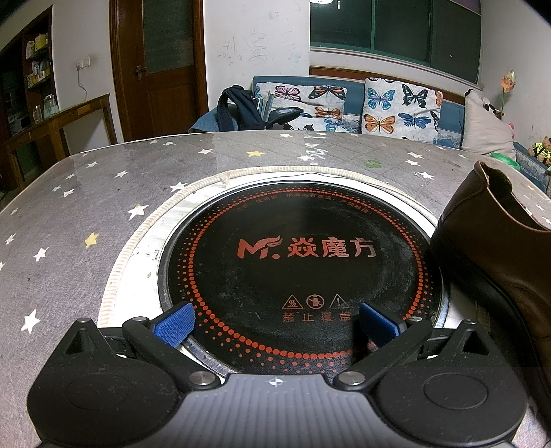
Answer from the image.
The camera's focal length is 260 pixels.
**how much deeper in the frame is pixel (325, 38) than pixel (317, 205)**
around 162.5 cm

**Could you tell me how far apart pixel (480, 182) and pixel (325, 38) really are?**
around 265.1 cm

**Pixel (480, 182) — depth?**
around 13.5 cm

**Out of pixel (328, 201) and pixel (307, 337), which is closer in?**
pixel (307, 337)

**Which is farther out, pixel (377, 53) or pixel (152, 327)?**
pixel (377, 53)

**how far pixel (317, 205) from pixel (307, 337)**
around 14.8 cm

